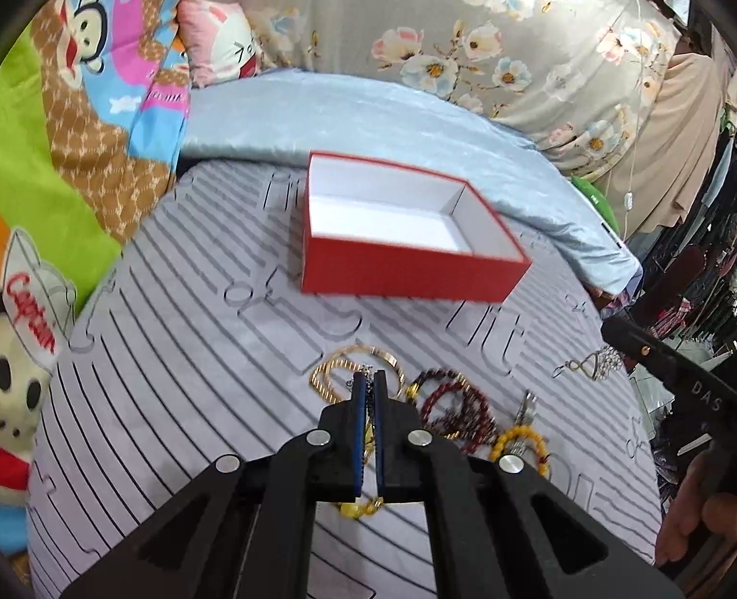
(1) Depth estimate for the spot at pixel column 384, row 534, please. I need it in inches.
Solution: Maybe 5.8 in.
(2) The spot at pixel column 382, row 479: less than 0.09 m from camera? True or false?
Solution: true
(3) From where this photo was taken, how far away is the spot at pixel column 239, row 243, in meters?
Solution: It's 0.281 m away.
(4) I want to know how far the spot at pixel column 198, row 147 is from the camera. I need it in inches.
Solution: Roughly 14.1 in from the viewpoint.
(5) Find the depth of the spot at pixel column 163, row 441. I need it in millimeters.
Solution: That's 145 mm.
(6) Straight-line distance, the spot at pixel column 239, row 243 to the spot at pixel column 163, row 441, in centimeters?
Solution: approx 20.5 cm
